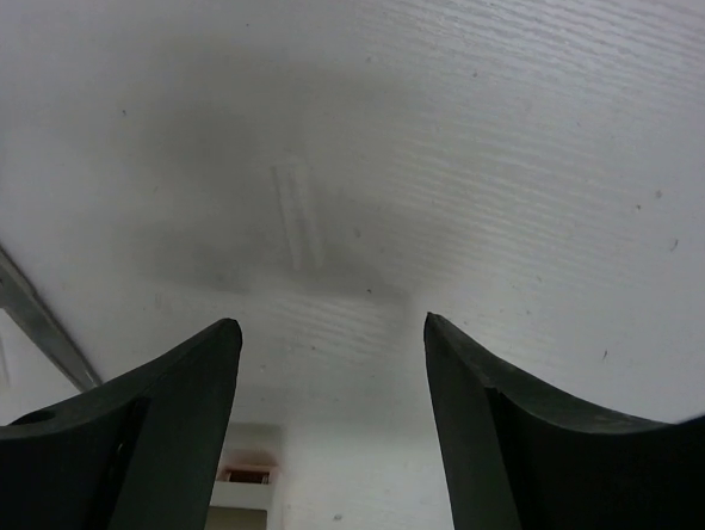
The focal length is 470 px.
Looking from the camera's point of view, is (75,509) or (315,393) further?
(315,393)

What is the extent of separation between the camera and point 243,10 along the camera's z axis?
0.132 m

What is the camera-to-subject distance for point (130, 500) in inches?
2.91

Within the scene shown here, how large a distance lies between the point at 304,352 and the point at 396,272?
0.046 metres

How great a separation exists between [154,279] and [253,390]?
2.23 inches

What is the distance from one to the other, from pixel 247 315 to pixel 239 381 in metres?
0.029

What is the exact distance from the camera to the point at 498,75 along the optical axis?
0.137 meters

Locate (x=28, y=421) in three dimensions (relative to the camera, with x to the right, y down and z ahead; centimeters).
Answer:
(-5.0, 2.4, 7.1)

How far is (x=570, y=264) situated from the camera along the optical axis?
15.9 centimetres

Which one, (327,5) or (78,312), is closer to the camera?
(327,5)

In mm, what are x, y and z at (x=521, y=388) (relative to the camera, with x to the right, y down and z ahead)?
(31, 23, 87)

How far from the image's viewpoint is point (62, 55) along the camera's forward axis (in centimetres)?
13.8

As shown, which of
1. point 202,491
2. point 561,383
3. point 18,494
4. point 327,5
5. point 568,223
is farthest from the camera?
point 561,383

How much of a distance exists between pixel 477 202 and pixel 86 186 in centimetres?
12.8

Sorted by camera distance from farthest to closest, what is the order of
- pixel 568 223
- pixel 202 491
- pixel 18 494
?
pixel 568 223
pixel 202 491
pixel 18 494

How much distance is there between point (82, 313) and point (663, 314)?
0.209 meters

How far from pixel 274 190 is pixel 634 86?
0.367 feet

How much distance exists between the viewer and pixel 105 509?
0.067 meters

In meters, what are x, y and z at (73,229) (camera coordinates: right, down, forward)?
(-0.096, -0.012, 0.159)

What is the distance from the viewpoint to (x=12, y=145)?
14.8 centimetres

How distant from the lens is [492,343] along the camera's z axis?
171 mm

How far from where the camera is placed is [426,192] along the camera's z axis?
0.151 m

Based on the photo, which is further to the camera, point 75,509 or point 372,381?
point 372,381
